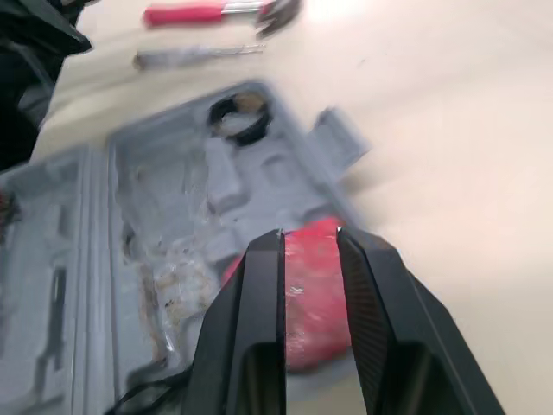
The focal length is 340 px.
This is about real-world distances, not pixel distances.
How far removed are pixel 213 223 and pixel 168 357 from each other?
0.227 ft

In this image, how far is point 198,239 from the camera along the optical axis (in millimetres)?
179

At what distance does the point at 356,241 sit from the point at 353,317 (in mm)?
19

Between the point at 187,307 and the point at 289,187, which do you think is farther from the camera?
the point at 289,187

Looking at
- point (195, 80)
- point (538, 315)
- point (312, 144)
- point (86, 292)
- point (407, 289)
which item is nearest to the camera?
point (407, 289)

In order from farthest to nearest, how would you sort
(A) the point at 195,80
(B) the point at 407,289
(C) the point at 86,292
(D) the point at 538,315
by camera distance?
1. (A) the point at 195,80
2. (C) the point at 86,292
3. (D) the point at 538,315
4. (B) the point at 407,289

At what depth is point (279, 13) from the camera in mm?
327

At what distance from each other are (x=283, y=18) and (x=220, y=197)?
22.8 centimetres

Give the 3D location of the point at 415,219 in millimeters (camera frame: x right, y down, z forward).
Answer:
(70, 6, 172)

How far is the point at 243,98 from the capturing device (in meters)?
0.24

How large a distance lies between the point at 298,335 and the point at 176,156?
148mm

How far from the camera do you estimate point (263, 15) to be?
333 millimetres

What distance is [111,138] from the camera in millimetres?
226

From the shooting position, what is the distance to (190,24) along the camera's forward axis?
36.7 centimetres

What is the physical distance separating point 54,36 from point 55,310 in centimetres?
12.8

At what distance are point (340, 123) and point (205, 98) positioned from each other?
4.38 inches

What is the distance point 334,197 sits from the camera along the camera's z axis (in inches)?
6.77

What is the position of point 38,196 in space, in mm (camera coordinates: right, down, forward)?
(-165, -8, 230)

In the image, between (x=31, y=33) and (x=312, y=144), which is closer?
(x=31, y=33)

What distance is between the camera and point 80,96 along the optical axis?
0.33 meters

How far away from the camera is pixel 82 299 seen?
0.537 ft

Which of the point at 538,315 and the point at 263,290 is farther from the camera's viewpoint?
the point at 538,315

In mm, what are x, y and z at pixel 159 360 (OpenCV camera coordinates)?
(-50, 64, 140)
